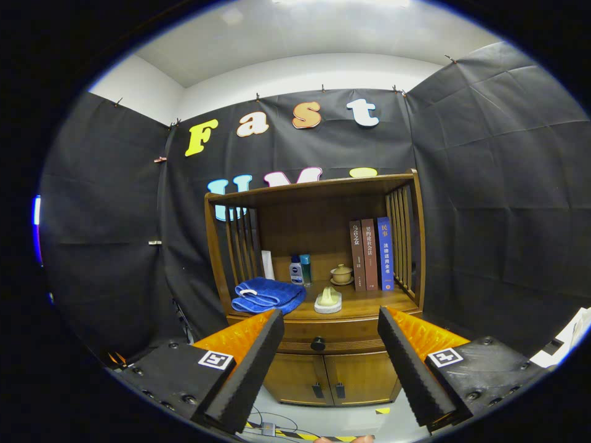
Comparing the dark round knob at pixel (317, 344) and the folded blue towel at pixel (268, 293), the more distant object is the folded blue towel.
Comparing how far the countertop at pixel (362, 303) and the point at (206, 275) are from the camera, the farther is the point at (206, 275).
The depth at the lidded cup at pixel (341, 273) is 684 mm.
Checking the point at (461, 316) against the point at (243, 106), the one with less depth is the point at (461, 316).
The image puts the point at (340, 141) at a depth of 1187 mm.
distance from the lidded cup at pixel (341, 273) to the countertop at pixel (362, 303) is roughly 185 mm
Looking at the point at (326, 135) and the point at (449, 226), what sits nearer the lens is the point at (449, 226).
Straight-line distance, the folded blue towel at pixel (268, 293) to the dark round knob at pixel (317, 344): 216 mm.
